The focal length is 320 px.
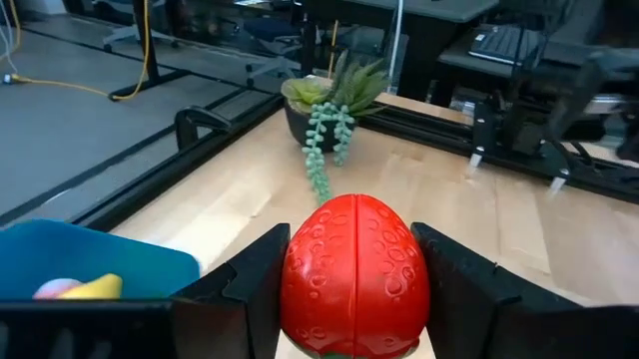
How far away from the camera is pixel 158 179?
1.082 ft

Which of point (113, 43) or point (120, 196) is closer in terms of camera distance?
point (120, 196)

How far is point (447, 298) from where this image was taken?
0.077 meters

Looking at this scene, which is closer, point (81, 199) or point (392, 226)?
point (392, 226)

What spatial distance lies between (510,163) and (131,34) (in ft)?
12.861

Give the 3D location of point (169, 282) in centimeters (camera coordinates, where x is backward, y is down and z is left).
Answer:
(-19.8, 6.2, 9.4)

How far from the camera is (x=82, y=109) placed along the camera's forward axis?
7.224 feet

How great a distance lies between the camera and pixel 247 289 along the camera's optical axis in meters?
0.064

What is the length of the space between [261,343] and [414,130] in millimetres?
463

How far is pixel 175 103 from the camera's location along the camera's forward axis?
7.953 feet

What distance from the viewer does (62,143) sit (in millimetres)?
1854

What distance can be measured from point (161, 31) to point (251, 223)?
13.159 ft

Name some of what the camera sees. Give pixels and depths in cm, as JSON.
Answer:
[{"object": "red strawberry", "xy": [356, 271], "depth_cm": 7.5}]

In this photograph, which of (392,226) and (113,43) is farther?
(113,43)

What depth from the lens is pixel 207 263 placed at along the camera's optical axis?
26.9cm

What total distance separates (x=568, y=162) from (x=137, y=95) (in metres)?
2.761

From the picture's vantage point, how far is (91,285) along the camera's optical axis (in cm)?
19.6

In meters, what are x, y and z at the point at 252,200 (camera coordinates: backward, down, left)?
(-0.340, 0.019, 0.074)
